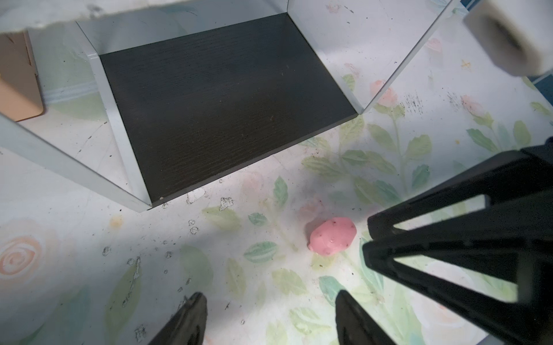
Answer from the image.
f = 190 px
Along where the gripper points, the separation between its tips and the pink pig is 9 centimeters.
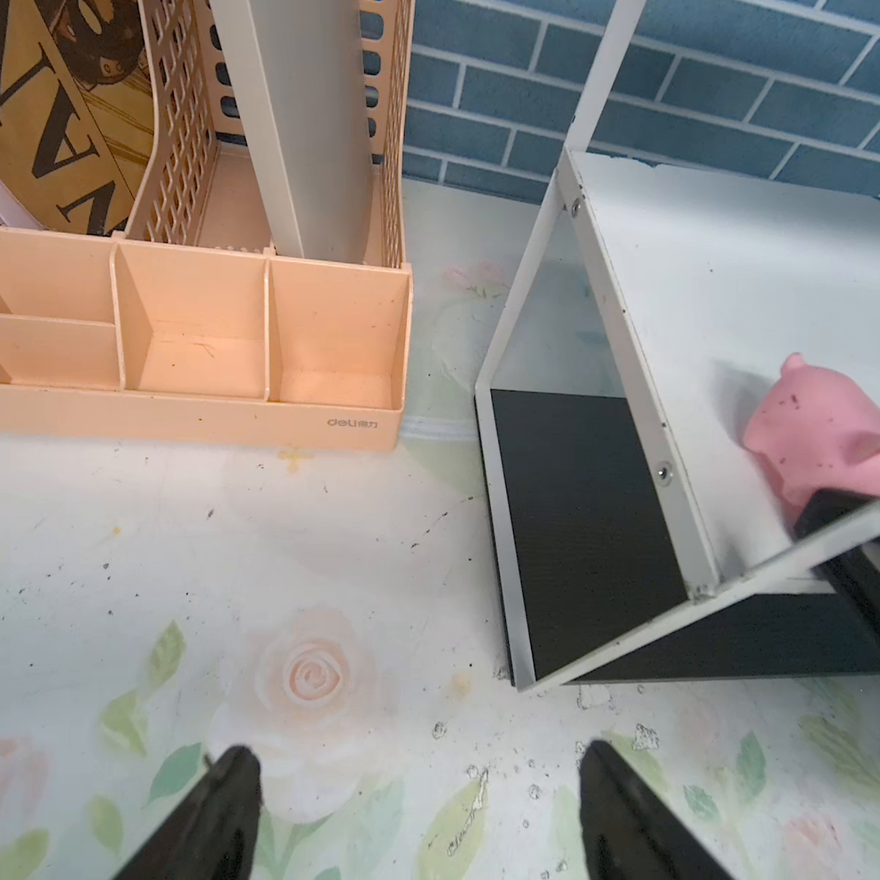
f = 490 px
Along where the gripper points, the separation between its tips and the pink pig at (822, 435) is 6 centimeters.
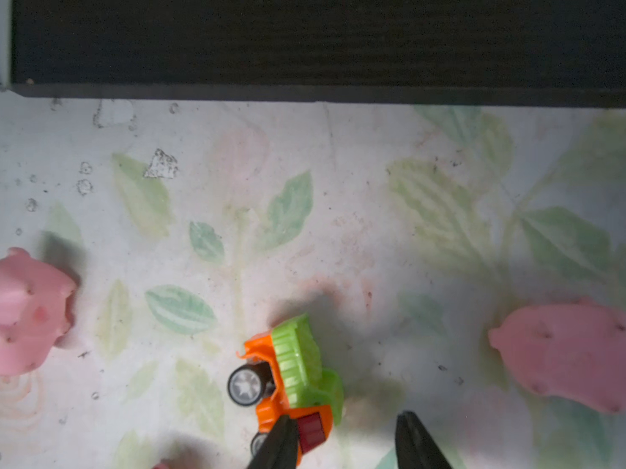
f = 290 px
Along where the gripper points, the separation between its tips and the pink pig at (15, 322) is 3 centimeters.
